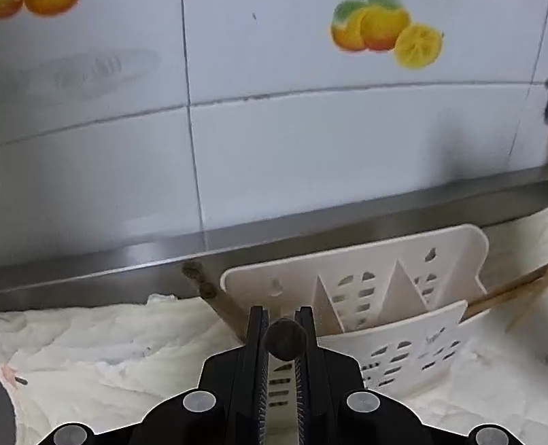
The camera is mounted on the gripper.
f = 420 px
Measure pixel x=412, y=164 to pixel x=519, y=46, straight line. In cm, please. 15.6
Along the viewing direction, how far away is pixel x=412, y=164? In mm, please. 365
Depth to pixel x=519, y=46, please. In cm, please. 31.3
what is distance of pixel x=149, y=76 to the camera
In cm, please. 24.7
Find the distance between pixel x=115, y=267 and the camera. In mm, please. 303
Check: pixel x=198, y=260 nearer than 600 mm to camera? Yes.
